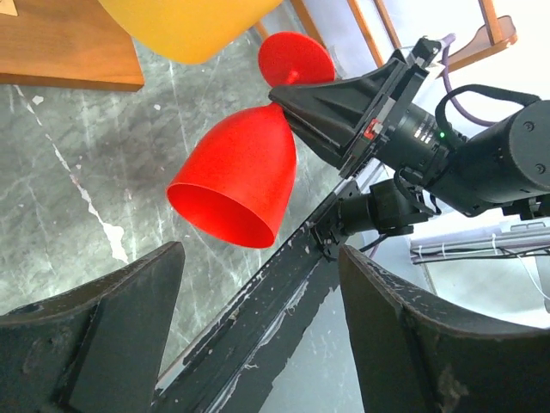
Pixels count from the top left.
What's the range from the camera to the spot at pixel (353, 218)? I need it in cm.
56.1 centimeters

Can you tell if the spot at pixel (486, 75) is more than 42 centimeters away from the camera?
Yes

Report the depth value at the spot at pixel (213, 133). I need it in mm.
237 millimeters

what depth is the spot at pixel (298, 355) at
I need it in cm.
44.2 centimeters

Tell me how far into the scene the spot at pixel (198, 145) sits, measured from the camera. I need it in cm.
23.8 centimeters

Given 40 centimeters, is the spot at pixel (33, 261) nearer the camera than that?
Yes

